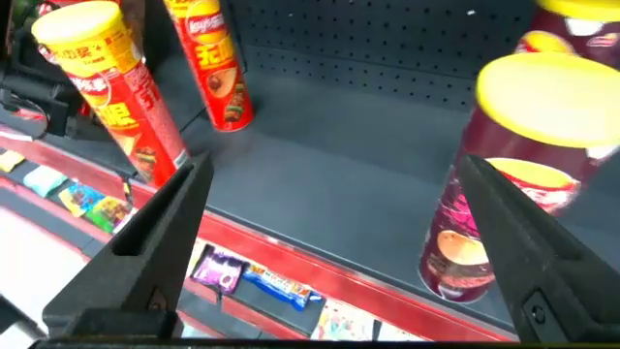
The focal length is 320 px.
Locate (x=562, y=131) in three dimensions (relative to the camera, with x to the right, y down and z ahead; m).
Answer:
(0.110, -0.020, 0.139)

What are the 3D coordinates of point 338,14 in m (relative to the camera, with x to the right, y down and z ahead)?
(0.043, -0.233, 0.456)

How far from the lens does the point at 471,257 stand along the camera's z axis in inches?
9.12

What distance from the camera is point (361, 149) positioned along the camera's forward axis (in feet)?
1.421

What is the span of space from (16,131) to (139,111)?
1.338ft

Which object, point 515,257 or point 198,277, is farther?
point 198,277

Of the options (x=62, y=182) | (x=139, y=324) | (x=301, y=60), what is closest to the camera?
(x=139, y=324)

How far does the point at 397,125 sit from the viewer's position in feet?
1.512

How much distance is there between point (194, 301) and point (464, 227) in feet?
3.602

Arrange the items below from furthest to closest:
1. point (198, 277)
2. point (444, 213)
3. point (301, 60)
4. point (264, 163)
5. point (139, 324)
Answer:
1. point (198, 277)
2. point (301, 60)
3. point (264, 163)
4. point (444, 213)
5. point (139, 324)

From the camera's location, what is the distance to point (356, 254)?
33.2 centimetres

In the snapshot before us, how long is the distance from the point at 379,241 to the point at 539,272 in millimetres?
264

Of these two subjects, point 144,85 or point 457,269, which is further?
point 144,85

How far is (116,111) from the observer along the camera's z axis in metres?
0.311

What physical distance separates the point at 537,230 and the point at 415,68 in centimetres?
42.4

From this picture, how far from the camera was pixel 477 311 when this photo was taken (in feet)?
0.924

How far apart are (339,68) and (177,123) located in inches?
10.83

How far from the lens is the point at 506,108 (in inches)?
5.99

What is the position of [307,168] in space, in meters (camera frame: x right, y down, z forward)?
(-0.002, -0.011, 0.420)

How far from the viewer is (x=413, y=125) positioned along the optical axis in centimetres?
45.7

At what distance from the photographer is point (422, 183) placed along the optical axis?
0.384 m

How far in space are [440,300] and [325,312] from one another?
16.91 inches

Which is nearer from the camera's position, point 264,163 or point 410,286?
point 410,286
